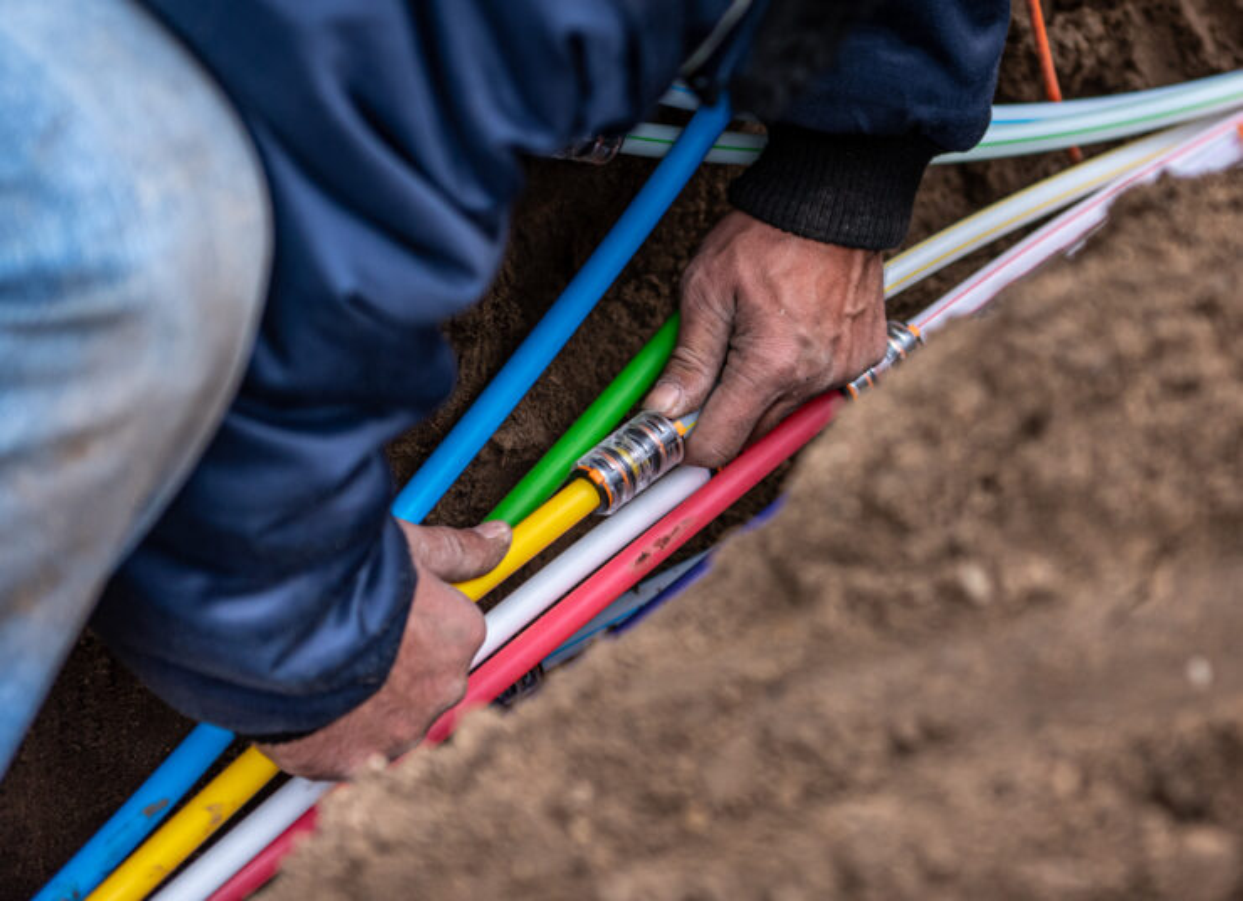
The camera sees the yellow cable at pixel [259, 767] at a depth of 561 mm.
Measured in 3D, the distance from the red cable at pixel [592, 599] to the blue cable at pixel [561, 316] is 149 mm.
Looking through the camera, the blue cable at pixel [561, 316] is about 652 mm away.
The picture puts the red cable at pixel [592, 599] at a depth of 583 mm.
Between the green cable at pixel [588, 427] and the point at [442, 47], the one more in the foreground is the point at [442, 47].
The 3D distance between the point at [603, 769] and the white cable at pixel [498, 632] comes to 213 mm.
